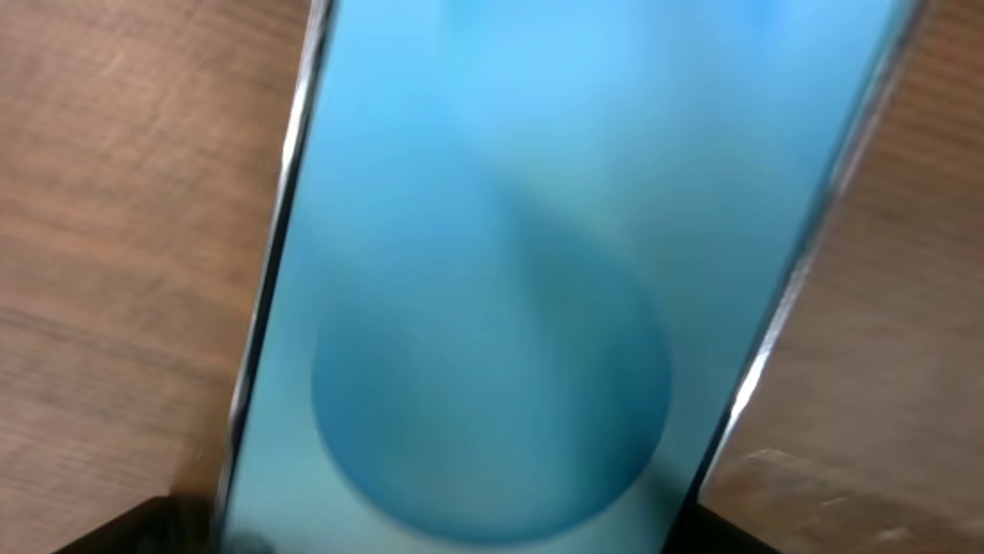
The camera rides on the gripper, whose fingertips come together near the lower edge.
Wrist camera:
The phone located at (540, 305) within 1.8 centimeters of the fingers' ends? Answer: no
